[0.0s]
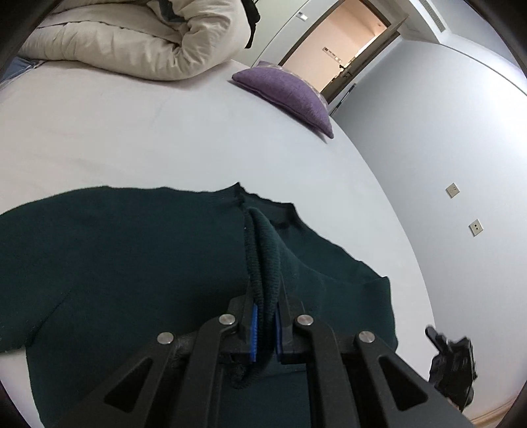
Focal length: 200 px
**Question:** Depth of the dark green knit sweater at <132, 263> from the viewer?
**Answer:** 14.6 centimetres

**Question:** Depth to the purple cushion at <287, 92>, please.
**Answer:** 55.8 centimetres

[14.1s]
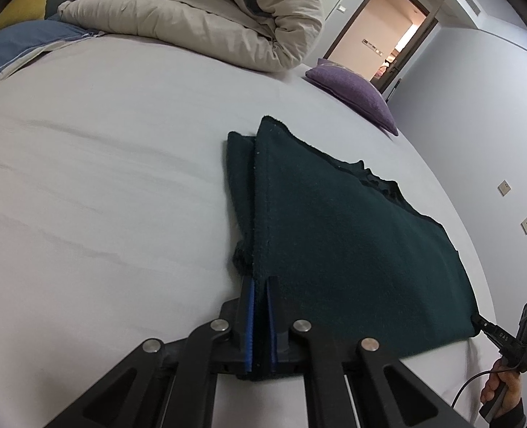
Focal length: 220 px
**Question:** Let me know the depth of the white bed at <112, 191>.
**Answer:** 13.2 centimetres

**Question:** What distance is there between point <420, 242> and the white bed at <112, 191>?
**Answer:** 38.1 centimetres

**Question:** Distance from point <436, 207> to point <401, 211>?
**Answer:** 34.7 centimetres

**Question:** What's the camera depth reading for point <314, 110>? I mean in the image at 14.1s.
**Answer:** 45.2 centimetres

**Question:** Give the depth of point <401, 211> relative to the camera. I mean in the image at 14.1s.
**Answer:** 30.6 centimetres

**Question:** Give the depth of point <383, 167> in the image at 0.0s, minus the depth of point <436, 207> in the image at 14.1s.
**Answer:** 88.8 centimetres

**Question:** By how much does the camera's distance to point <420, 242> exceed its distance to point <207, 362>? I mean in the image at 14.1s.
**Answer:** 21.6 centimetres

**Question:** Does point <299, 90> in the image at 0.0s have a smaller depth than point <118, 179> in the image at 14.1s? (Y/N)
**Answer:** N

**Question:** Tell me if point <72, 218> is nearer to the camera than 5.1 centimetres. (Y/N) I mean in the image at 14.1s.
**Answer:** N

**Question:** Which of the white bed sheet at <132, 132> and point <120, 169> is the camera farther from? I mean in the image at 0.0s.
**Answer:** the white bed sheet at <132, 132>

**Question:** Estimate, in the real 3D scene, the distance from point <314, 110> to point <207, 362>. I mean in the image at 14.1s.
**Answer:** 50.3 centimetres

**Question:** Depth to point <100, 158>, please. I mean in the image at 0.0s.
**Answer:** 17.2 centimetres

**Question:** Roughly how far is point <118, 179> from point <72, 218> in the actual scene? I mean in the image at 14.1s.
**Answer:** 4.8 centimetres

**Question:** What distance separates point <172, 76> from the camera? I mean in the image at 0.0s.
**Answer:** 31.8 centimetres

